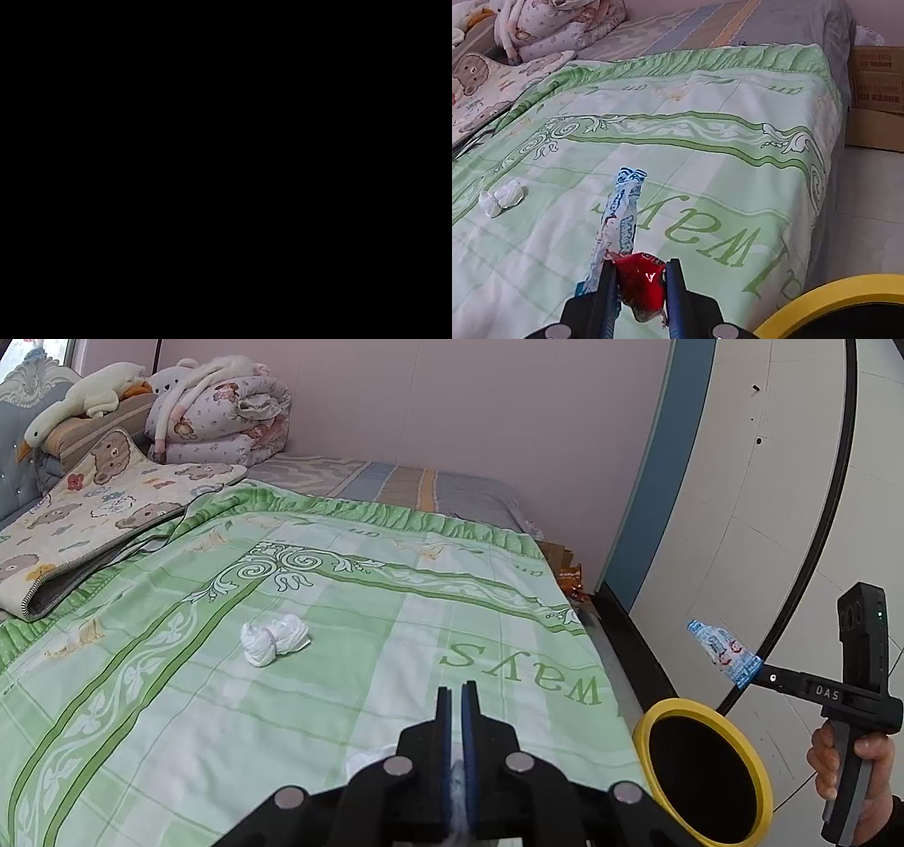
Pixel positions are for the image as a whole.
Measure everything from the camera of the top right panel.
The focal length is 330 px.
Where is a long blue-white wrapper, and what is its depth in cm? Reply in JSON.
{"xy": [618, 213], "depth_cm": 15.5}
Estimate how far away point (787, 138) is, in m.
0.431
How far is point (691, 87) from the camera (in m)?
0.652
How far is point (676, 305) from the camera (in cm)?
9.4
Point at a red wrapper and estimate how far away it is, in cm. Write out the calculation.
Location: (643, 288)
Endpoints: (637, 253), (650, 316)
Apparent span = sqrt((650 - 637)^2 + (316 - 253)^2) = 64 px
Actual span ≈ 2.5 cm
Distance from the camera = focal length * actual span / apparent span = 330 * 2.5 / 64 = 12.9 cm
